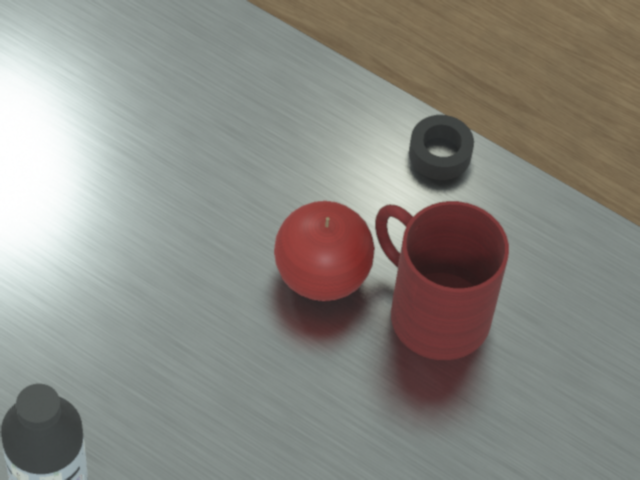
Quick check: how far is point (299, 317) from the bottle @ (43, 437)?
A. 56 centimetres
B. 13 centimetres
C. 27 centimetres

C

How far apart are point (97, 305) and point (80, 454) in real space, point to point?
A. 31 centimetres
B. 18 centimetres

B

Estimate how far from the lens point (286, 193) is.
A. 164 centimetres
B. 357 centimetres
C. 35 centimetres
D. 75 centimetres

A

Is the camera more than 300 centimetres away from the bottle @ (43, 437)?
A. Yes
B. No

B

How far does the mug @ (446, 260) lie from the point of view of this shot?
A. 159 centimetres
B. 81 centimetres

A

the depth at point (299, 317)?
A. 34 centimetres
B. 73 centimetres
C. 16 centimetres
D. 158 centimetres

D

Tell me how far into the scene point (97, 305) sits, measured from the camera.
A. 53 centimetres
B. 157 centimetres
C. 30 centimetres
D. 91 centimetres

B

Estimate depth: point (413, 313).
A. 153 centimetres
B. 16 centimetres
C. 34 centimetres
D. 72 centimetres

A

